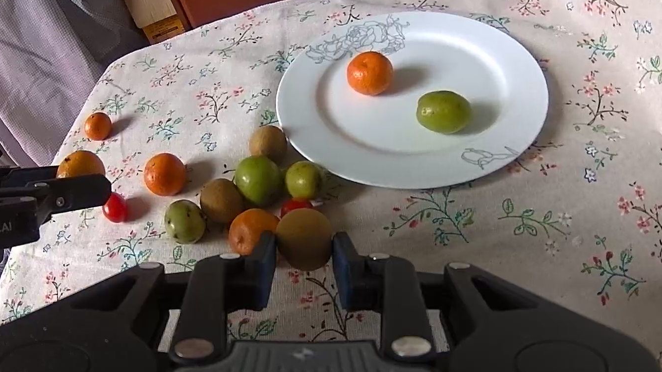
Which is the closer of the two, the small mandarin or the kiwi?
the kiwi
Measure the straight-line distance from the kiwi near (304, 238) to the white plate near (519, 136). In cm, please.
It's about 15.6 cm.
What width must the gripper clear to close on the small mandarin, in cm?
3.5 cm, roughly.
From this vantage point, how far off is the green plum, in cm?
21.6 cm.
